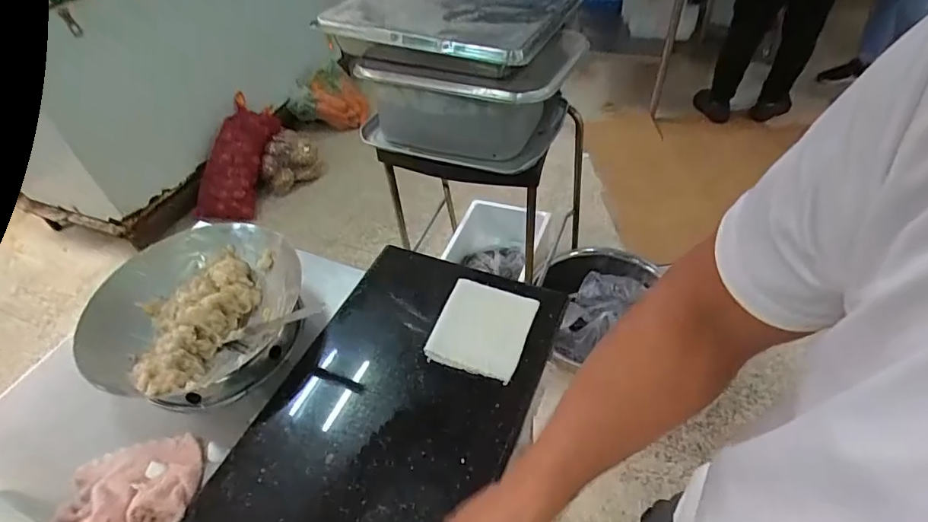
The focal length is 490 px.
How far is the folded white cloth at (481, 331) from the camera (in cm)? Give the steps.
Edges: (438, 316), (524, 345)
True size ≈ 12.4 cm
Apparent size = √((524 − 438)² + (345 − 316)²) = 91 px
Distance = focal length × true size ÷ apparent size = 490 × 12.4 ÷ 91 = 66.8 cm
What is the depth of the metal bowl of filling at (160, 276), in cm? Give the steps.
Edges: (77, 324), (303, 324)
True size ≈ 32.8 cm
Apparent size = 303 − 77 = 226 px
Distance = focal length × true size ÷ apparent size = 490 × 32.8 ÷ 226 = 71.1 cm
